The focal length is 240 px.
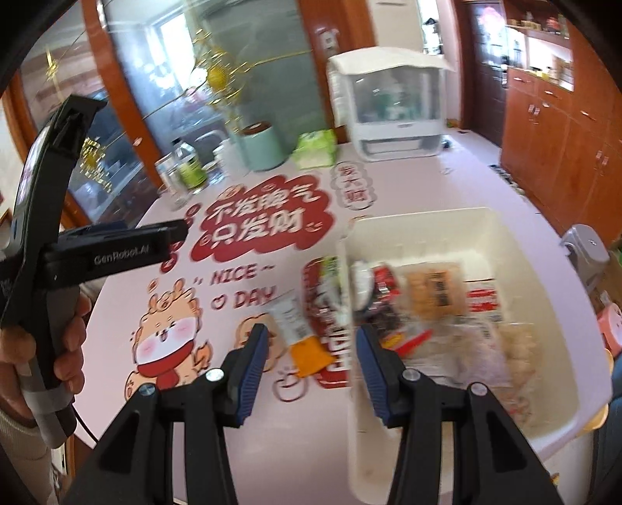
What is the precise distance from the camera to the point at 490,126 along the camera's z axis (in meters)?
1.859

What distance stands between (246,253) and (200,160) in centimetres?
48.9

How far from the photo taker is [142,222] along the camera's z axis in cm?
67.9

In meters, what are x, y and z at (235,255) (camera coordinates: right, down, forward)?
(-0.147, -0.023, 0.444)

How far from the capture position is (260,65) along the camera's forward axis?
0.498 metres

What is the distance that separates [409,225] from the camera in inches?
11.79

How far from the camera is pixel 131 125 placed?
53.4 centimetres

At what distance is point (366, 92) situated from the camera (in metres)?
0.426

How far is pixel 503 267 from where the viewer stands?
260 mm

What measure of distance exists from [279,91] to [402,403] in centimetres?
78.2

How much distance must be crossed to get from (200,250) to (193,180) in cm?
32.7

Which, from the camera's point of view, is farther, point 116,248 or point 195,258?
point 195,258

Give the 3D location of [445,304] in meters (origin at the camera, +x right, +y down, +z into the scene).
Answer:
(0.155, 0.043, 0.242)

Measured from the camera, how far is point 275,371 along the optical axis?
0.285 meters

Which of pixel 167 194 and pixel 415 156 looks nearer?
pixel 415 156

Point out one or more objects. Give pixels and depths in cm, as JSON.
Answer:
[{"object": "red snack packet", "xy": [385, 283], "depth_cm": 29.2}, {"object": "cream rectangular plastic bin", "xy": [420, 229], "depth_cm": 30.3}, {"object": "white-and-orange sachet", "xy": [299, 334], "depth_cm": 29.7}]

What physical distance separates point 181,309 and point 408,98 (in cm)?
67.7

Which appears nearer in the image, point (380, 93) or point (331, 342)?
point (331, 342)
